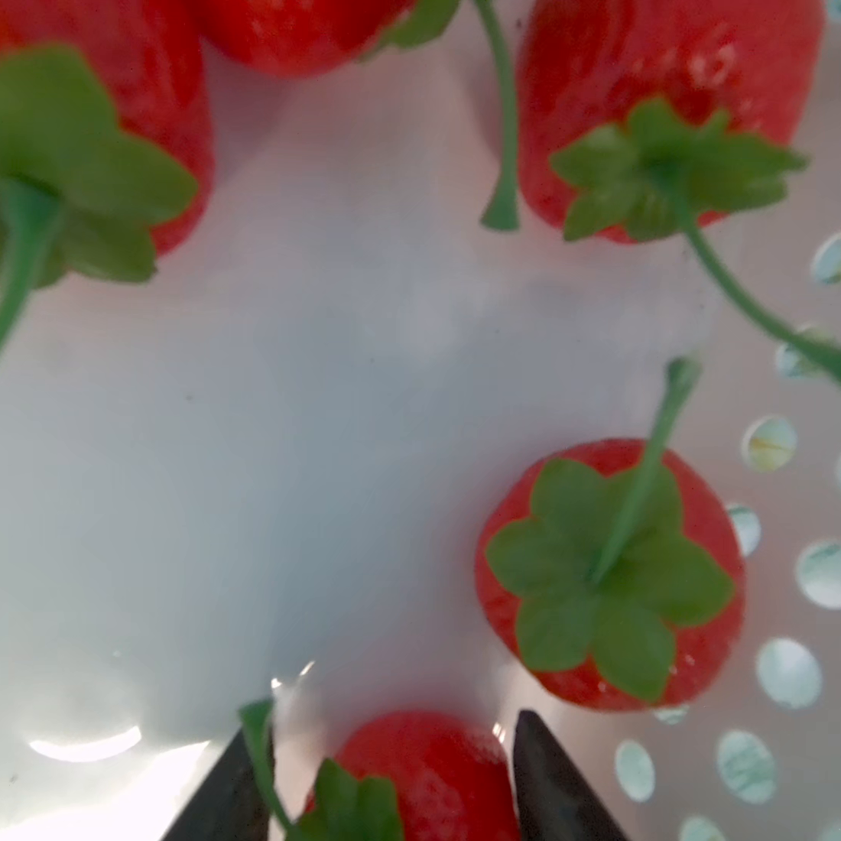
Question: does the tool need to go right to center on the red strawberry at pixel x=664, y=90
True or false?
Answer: True

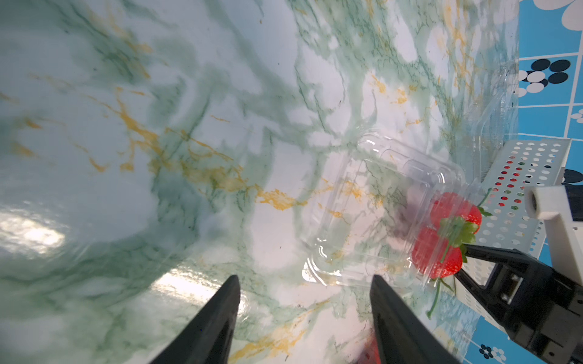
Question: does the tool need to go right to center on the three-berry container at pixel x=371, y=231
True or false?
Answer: True

